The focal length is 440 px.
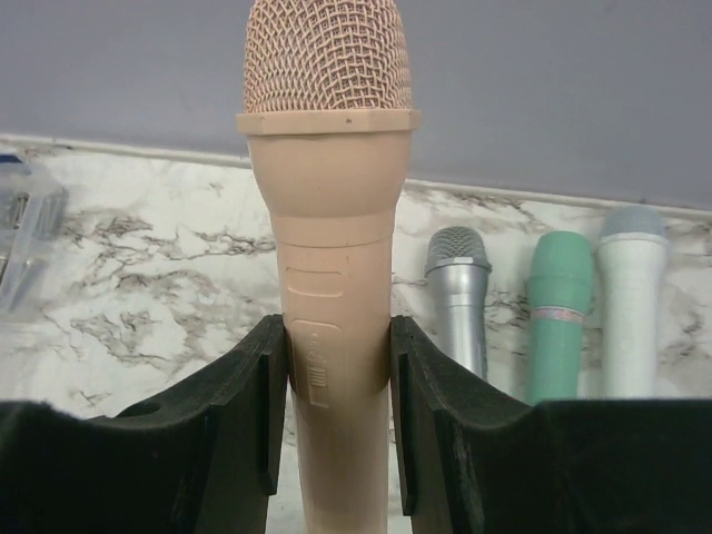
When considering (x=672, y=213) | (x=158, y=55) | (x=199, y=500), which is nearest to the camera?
(x=199, y=500)

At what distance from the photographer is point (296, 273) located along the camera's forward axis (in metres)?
0.117

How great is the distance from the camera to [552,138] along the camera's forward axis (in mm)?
328

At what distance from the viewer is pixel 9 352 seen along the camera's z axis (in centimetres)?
34.8

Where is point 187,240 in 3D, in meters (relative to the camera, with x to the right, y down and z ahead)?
(-0.149, -0.025, 0.380)

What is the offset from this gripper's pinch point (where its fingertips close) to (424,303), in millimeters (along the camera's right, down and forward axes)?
(58, 7, 200)

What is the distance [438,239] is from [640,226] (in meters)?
0.146

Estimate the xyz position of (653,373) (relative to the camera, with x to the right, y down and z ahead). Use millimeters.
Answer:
(199, 70, 292)

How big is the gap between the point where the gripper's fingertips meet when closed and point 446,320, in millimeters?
178

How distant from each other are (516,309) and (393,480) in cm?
15.8

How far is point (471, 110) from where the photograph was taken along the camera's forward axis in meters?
0.316

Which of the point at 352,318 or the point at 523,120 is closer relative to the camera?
the point at 352,318

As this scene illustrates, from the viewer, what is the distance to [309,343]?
0.404ft

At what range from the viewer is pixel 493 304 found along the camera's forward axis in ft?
1.136

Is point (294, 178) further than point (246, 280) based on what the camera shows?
No

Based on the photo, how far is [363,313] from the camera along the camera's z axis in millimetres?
120

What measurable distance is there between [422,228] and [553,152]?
0.119 m

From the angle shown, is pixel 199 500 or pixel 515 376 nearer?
pixel 199 500

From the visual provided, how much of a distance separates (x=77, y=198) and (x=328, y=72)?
39.8 centimetres

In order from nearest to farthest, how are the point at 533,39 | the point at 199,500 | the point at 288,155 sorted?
1. the point at 199,500
2. the point at 288,155
3. the point at 533,39

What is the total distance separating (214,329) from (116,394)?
0.284ft

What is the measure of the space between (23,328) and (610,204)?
50.6 cm

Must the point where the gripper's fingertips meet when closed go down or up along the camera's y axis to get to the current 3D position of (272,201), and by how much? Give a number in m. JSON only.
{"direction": "up", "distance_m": 0.037}

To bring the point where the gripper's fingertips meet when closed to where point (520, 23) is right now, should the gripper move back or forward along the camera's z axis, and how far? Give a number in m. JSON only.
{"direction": "forward", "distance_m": 0.098}

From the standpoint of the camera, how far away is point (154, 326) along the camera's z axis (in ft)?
1.151

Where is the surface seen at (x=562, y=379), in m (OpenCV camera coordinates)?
(0.136, 0.074, 0.291)

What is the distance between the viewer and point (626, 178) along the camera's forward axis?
0.358 meters
